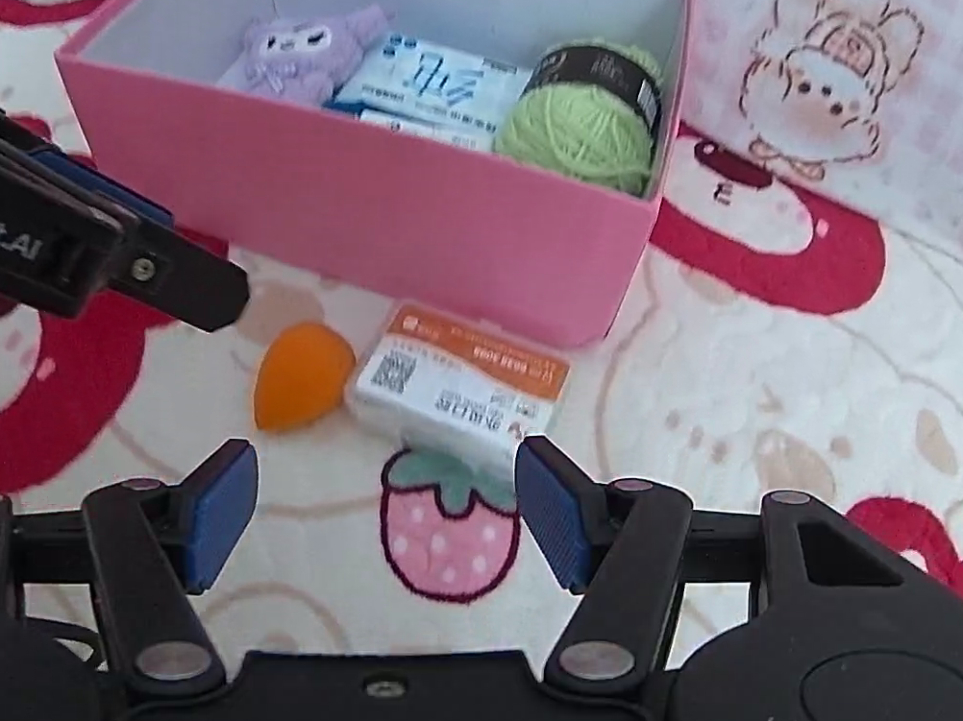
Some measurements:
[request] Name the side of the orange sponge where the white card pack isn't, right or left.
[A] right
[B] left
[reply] B
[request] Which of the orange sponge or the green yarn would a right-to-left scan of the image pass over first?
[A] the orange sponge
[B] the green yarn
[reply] B
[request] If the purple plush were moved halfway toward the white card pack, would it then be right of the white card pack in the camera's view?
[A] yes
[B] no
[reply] B
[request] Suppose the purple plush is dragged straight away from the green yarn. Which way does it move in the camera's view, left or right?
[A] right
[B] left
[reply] B
